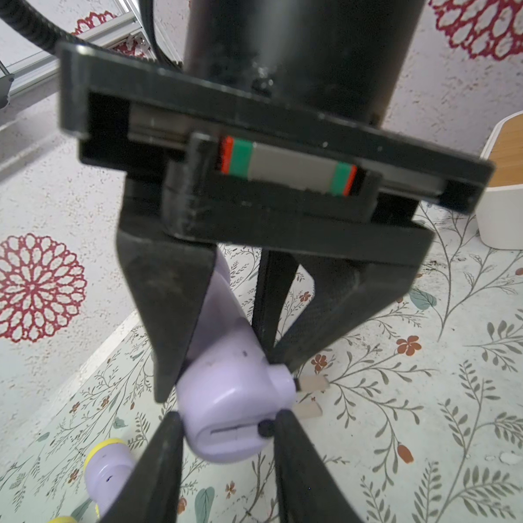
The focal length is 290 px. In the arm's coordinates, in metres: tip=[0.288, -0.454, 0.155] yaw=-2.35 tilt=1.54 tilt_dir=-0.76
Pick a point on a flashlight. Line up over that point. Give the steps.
Flashlight: pixel (229, 397)
Where the gripper would land: (234, 424)
Offset right in the picture: about 0.006 m
Offset up in the picture: about -0.001 m
Picture right, in the arm's axes = (cos(yaw), sin(yaw)) = (cos(-2.35), sin(-2.35)) = (-0.703, -0.711)
Picture up, in the arm's axes = (-sin(yaw), cos(yaw)) = (0.711, -0.703)
Move = offset right * picture right + offset up * picture up = 0.006 * (-0.703, -0.711) + (-0.001) * (0.711, -0.703) = (-0.005, -0.004) m
Target = tip + move = (0.288, -0.454) + (-0.005, -0.004) = (0.283, -0.458) m
Length of the move = sqrt((-0.005)^2 + (-0.004)^2) = 0.006 m
Lined up before the move (within 0.02 m)? 0.006 < 0.02, so yes
